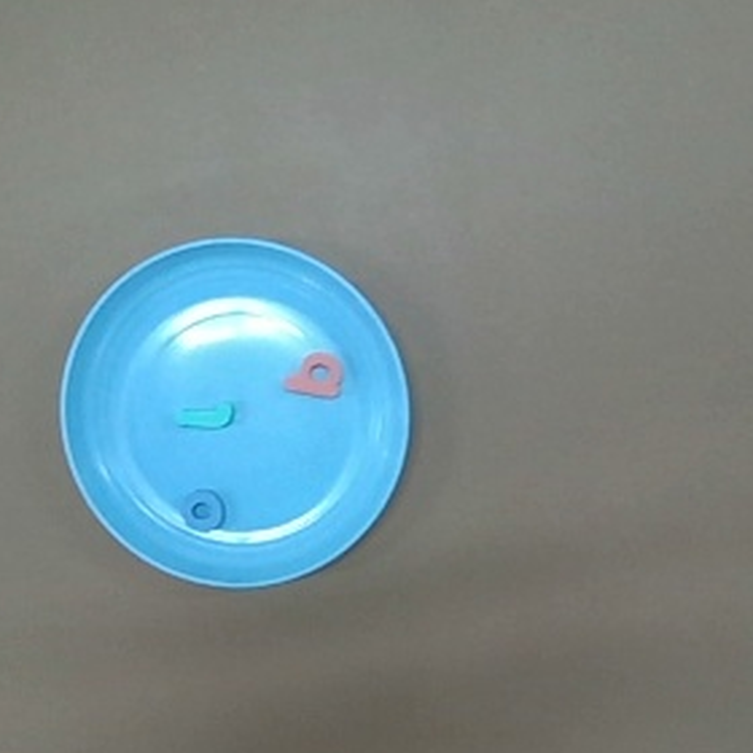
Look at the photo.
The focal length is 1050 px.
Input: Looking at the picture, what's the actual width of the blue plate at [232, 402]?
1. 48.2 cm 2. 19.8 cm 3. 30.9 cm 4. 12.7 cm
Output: 2
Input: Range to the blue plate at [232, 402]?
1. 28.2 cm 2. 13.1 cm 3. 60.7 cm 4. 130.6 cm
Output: 3
